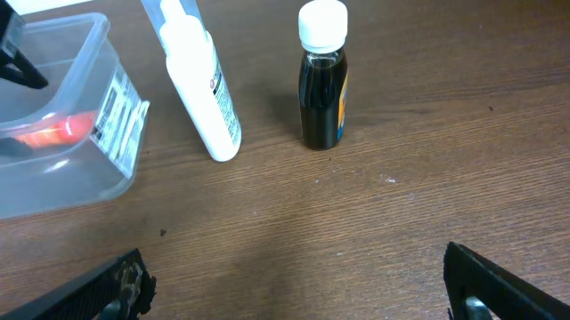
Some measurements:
do i go right to grab the container at <66, 170>? Write 1 for yes and 0 for no.

0

Distance, please: fingertips to the white bottle. Tell me briefly.

0.142 m.

Teleop check — nudging the hand 0.31 m forward, would it still be short of the container at <66, 170>? Write 1 for yes and 0 for no.

0

